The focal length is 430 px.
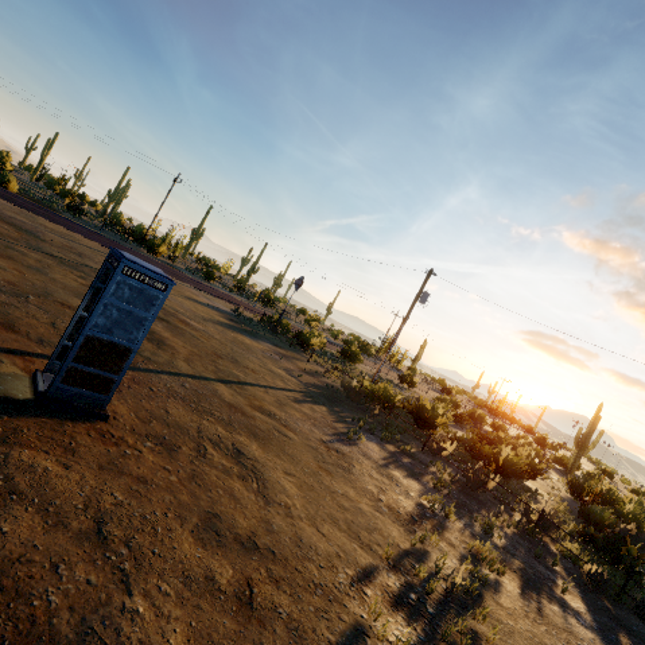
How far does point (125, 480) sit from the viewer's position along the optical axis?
6237 millimetres

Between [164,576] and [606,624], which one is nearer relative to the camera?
[164,576]

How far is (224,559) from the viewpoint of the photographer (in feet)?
19.3

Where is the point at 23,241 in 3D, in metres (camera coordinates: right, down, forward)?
(-12.95, -3.49, 17.63)

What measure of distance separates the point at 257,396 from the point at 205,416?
13.4 feet

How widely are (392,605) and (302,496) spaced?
2590 mm

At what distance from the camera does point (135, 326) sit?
7268 millimetres

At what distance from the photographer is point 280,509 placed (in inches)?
314

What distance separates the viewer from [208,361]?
1499 centimetres

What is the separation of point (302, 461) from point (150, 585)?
6385mm

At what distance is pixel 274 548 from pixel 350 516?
303cm

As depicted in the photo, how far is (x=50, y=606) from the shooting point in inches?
154

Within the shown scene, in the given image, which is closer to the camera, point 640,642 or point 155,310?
point 155,310

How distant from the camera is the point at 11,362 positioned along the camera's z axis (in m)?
7.53

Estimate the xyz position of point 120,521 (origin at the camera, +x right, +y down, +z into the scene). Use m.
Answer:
(-2.51, 2.44, 5.37)

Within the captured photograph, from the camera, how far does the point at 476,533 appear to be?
12880mm

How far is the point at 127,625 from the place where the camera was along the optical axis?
417 cm

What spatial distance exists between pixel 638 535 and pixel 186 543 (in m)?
29.8

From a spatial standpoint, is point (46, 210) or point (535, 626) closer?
point (535, 626)

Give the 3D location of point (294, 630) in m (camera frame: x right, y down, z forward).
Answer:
(-0.36, 3.63, 5.40)

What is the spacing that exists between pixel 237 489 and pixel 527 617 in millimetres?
6579

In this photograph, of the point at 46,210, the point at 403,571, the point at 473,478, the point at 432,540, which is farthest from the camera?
the point at 46,210

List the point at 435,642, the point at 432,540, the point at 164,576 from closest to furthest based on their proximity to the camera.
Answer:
the point at 164,576 < the point at 435,642 < the point at 432,540
